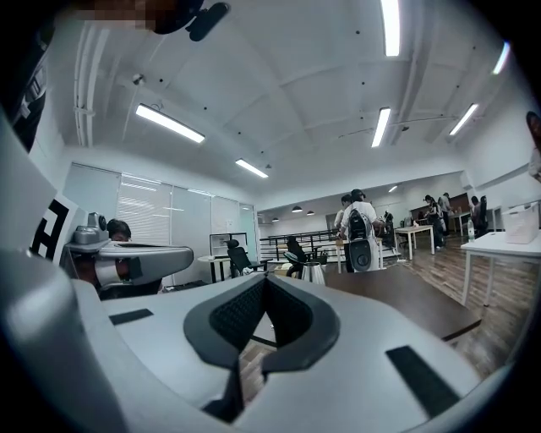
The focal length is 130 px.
The nearer to the camera, of the surface at (x=329, y=137) and the surface at (x=177, y=109), is the surface at (x=177, y=109).
The nearer to the camera, of the surface at (x=233, y=111) and the surface at (x=374, y=256), is the surface at (x=374, y=256).
The nearer to the camera, of the surface at (x=315, y=255) and the surface at (x=224, y=188), is the surface at (x=315, y=255).
The distance from the camera to the surface at (x=156, y=228) is 7.0 ft.
A straight line from the surface at (x=224, y=188) to the surface at (x=233, y=111) would be 7.4 ft long.
